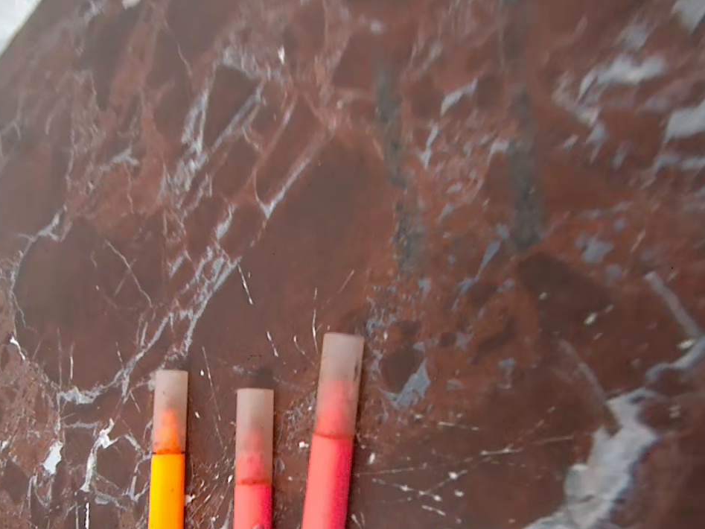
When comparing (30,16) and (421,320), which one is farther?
(30,16)

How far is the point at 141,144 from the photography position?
0.30 m

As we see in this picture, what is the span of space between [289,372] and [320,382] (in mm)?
22

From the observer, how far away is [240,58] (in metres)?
0.27

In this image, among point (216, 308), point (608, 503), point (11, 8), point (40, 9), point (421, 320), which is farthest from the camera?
point (11, 8)

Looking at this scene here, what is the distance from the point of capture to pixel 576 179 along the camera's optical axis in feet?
0.57

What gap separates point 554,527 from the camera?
0.15 metres

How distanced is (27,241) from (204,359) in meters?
0.21

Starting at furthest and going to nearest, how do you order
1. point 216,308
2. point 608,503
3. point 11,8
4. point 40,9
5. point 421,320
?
point 11,8 > point 40,9 > point 216,308 > point 421,320 > point 608,503

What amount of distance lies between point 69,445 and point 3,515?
8.2cm

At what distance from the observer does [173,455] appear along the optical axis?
217mm

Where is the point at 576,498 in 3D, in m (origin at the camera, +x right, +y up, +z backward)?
(0.064, -0.064, -0.150)

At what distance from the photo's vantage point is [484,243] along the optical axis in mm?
181

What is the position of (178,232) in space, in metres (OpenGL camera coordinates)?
(-0.096, 0.016, -0.264)

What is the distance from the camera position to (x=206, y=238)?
252mm

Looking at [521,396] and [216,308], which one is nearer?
[521,396]

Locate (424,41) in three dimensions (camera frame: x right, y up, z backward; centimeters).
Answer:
(2.7, 8.3, -21.4)

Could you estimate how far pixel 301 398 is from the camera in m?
0.20

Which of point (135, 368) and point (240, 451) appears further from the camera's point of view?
point (135, 368)

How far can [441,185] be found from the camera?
19.5 cm

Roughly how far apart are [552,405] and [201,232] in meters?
0.18

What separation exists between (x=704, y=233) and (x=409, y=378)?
0.09m

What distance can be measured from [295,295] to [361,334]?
0.04m
